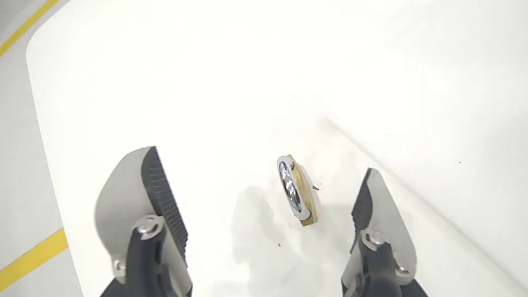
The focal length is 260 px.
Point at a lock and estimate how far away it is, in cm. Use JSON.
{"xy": [298, 198], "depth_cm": 16.6}
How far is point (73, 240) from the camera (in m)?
0.24
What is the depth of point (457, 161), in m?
0.16
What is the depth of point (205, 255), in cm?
20.1
